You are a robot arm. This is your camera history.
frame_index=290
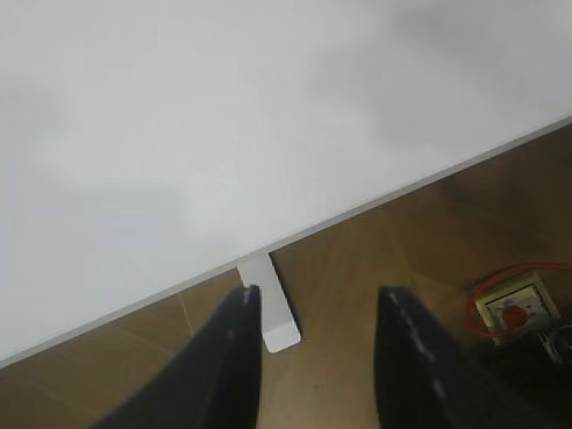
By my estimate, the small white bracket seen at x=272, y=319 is 99.4 cm from the camera.
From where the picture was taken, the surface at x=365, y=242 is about 102.0 cm away.
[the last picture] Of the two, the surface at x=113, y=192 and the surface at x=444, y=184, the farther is the surface at x=444, y=184.
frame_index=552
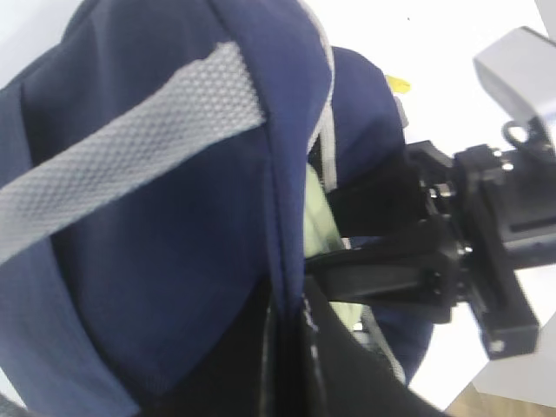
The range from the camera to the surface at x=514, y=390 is 126.3 cm.
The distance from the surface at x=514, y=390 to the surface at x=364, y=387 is 148.1 cm.
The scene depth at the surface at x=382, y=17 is 49.0 cm.
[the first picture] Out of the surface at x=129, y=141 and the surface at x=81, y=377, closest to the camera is the surface at x=129, y=141.
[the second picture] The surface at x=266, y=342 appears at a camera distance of 8.2 cm.
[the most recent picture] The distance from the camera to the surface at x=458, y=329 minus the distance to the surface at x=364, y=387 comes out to 39.2 cm.
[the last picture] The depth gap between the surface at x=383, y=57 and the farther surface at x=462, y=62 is 7.8 cm.
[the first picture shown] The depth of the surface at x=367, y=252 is 101.5 cm.
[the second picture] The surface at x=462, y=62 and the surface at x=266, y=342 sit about 56.9 cm from each other.
